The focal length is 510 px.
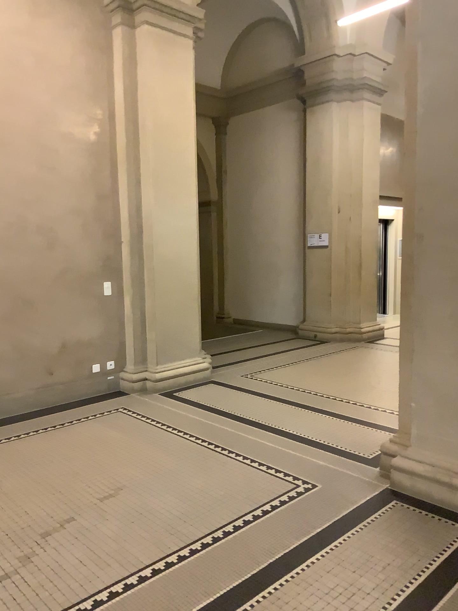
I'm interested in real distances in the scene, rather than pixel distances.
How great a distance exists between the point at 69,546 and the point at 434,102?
10.6ft

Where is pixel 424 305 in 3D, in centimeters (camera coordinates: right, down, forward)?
(122, 4, 315)

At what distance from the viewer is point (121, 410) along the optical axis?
488 centimetres

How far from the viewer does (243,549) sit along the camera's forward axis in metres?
2.65

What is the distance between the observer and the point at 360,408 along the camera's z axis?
4.83m

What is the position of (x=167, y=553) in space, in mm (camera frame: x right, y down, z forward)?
(-315, 1313, 2609)

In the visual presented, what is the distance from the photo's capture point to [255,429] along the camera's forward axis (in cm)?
436

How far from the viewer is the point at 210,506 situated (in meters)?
3.08

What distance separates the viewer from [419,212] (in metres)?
3.12

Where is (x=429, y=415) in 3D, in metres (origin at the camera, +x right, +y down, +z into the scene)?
(1.25, 0.72, 3.14)

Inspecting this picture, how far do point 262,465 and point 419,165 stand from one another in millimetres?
2285

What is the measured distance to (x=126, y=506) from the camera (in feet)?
10.1

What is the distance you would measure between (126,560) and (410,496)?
5.80 feet

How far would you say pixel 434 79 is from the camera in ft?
9.86

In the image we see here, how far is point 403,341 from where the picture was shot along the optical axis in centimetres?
328

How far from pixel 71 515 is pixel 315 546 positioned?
1.41 metres

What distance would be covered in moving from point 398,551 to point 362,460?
110 cm
